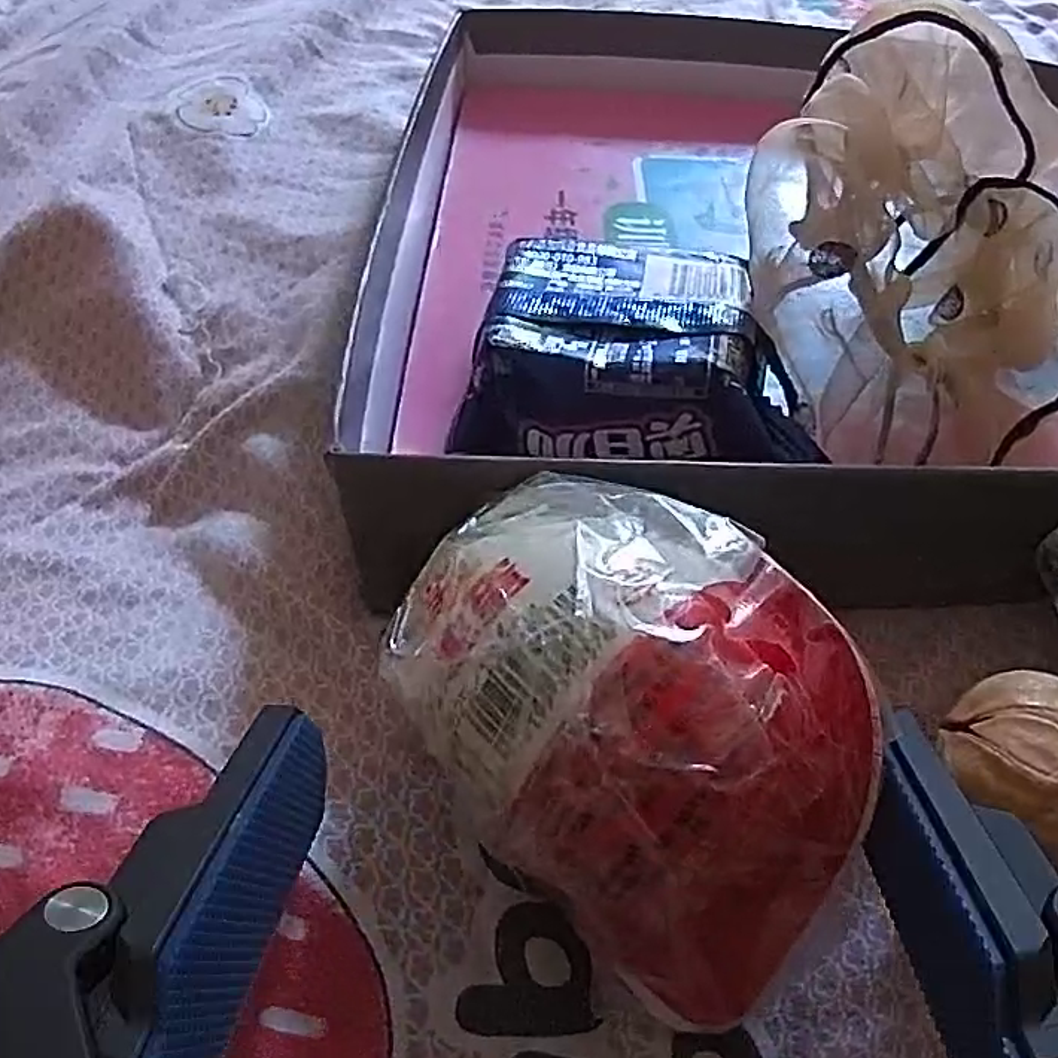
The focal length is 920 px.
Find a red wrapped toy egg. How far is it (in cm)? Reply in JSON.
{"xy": [656, 741], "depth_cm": 9.4}
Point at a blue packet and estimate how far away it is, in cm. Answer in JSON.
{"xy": [626, 353], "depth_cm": 16.3}
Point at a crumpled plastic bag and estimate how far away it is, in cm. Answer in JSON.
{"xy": [924, 264], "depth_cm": 18.4}
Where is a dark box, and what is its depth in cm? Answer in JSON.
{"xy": [958, 504], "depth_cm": 14.8}
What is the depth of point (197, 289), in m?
0.219
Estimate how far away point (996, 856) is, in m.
0.082
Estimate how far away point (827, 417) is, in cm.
16.8
